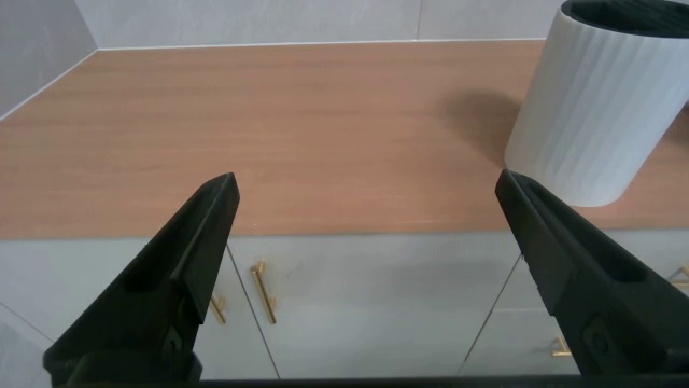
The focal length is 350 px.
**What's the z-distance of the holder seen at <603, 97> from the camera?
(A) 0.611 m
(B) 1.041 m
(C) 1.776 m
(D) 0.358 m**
D

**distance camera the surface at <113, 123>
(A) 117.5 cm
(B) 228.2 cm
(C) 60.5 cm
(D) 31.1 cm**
C

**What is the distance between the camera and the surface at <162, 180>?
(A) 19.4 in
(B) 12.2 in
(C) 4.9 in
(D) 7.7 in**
A

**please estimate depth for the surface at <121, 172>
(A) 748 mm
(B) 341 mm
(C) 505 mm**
C

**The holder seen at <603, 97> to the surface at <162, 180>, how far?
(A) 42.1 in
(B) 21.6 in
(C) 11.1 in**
B

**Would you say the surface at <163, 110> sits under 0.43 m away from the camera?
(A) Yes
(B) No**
B

